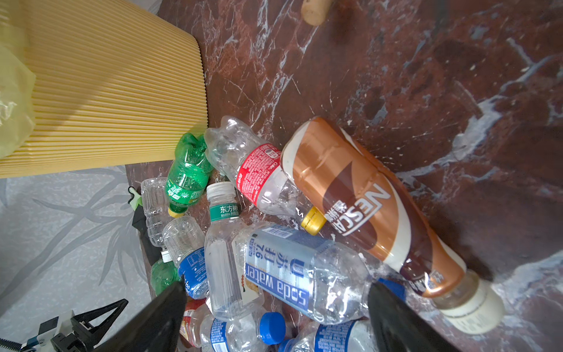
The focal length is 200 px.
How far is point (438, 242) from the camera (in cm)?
13.0
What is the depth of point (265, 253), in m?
0.196
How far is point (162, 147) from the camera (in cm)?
30.7
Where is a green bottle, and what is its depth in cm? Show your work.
Position in the image: (190, 169)
Endpoints: (169, 171), (207, 181)
Size in the image = √((207 - 169)² + (181 - 171)²) = 39 px
True size ≈ 5.9 cm
Depth = focal length × true size / size in the image = 200 × 5.9 / 39 = 30.3 cm
